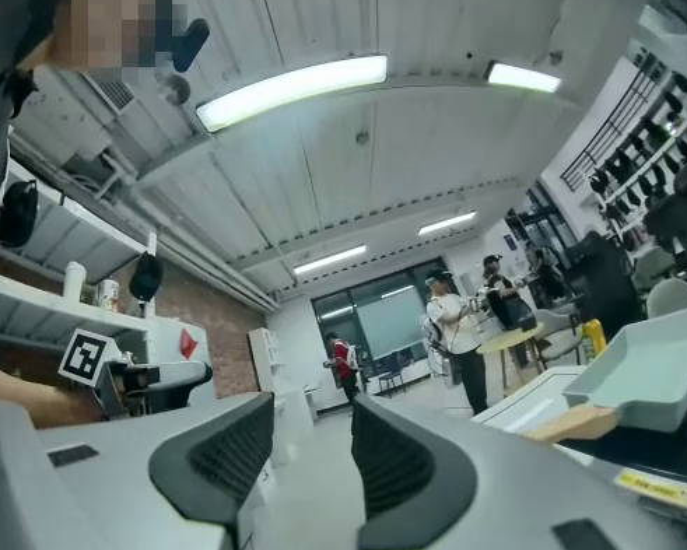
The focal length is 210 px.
the spot at pixel (398, 368) z-depth (centimeters) ... 382
the spot at pixel (304, 370)/the spot at pixel (384, 210) closer to camera ... spot at pixel (384, 210)
depth reading for the spot at pixel (353, 268) (centimeters) ... 479
dist the spot at pixel (396, 293) to the spot at pixel (304, 370) (centimeters) ... 257
the spot at pixel (358, 174) z distance from camera (centimeters) ... 249
the spot at pixel (384, 210) distance from the spot at pixel (398, 368) (centimeters) ... 287
nearest to cam (the spot at pixel (370, 154)|the spot at pixel (396, 293)) ... spot at pixel (370, 154)
